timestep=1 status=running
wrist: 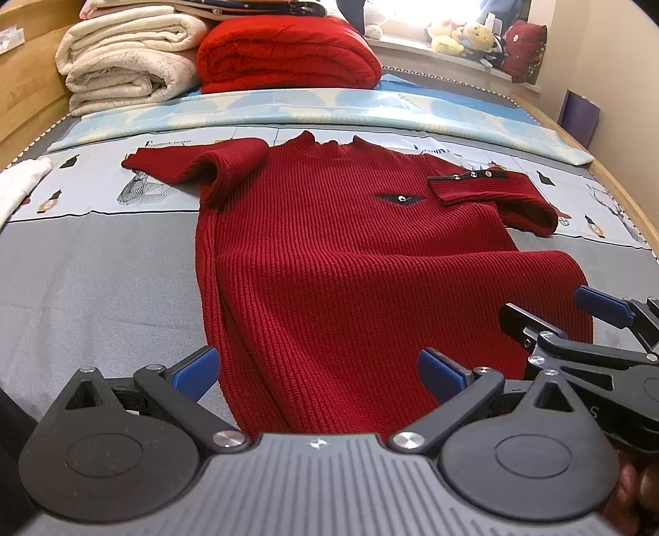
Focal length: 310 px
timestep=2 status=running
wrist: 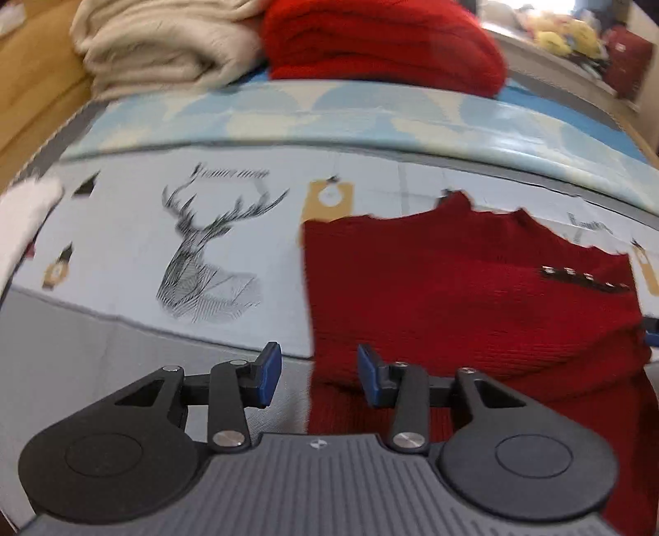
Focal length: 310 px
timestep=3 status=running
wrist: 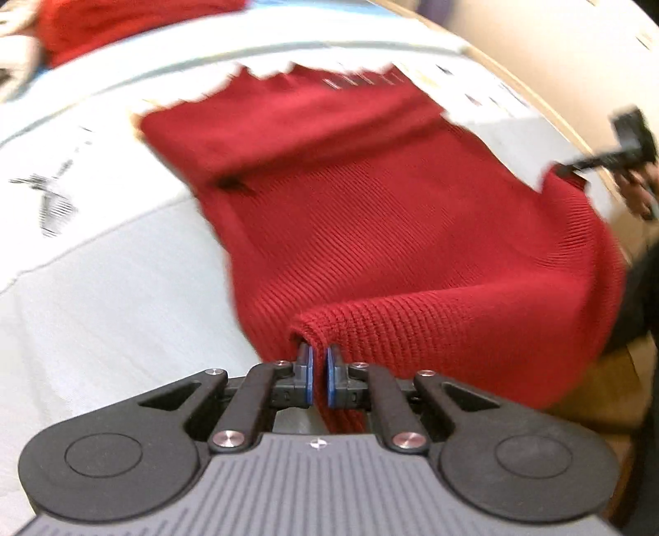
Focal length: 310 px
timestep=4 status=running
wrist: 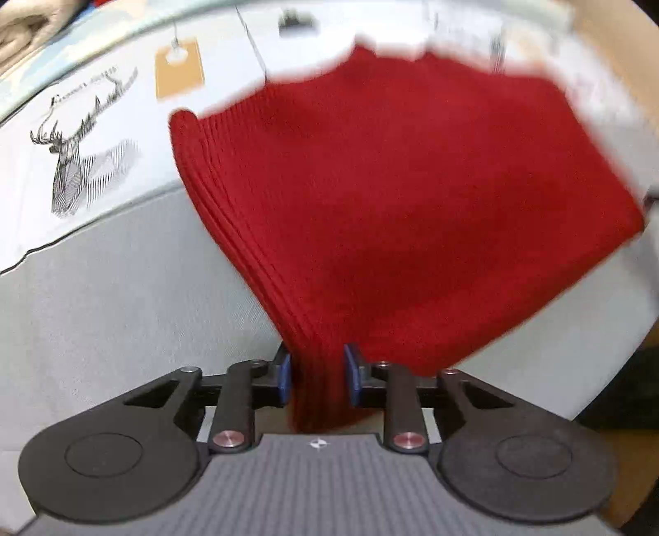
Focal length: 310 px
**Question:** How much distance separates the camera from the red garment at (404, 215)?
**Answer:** 19.5 cm

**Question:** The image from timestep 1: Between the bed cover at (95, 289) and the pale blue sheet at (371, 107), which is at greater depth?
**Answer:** the pale blue sheet

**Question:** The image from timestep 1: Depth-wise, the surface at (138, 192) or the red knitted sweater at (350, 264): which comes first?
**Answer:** the red knitted sweater at (350, 264)

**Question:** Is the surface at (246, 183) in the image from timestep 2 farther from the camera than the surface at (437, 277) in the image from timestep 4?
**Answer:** yes

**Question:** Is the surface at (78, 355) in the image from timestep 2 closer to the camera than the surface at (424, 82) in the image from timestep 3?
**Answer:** yes

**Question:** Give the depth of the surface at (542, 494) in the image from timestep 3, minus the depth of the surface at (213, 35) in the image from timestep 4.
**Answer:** -26.5 cm

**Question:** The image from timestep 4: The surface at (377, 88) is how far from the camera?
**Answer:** 23.8 cm

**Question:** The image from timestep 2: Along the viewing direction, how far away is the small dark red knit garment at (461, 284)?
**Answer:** 30.9 cm

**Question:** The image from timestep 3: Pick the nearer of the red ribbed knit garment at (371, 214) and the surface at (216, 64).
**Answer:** the red ribbed knit garment at (371, 214)

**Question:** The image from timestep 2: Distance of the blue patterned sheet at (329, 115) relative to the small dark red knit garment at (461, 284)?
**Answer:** 39.4 cm

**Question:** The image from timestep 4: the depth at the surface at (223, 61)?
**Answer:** 28.5 cm

